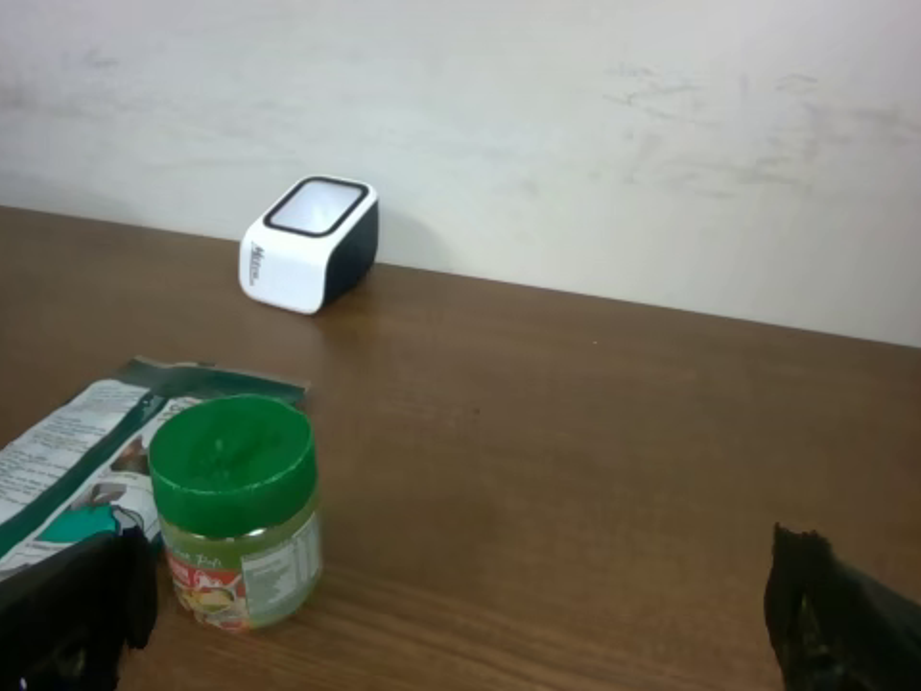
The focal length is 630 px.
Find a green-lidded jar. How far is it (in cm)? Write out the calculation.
Location: (233, 453)
Opposite edges: (224, 398), (254, 626)
Size in pixels = sqrt((254 - 224)^2 + (626 - 398)^2) = 230 px
Real size: about 9.9 cm
Depth = focal length * real size / size in pixels = 630 * 9.9 / 230 = 27.1 cm
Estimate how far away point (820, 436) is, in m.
0.43
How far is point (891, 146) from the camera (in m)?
0.51
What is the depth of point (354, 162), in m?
0.62
